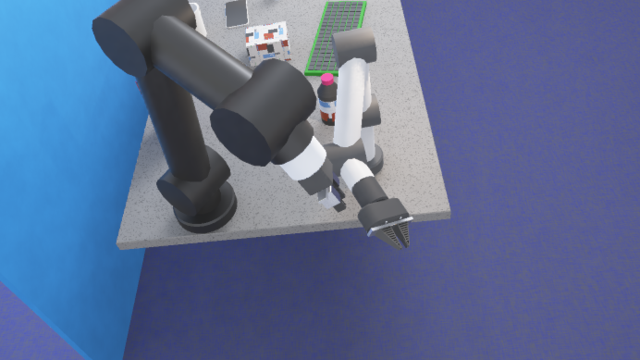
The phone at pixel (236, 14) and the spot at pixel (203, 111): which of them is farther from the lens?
the phone at pixel (236, 14)
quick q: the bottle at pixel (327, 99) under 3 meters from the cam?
yes
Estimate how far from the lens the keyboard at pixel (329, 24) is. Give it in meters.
about 1.67 meters
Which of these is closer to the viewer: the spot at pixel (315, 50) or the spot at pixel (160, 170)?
the spot at pixel (160, 170)
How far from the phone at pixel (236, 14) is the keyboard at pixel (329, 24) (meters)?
about 0.33 meters
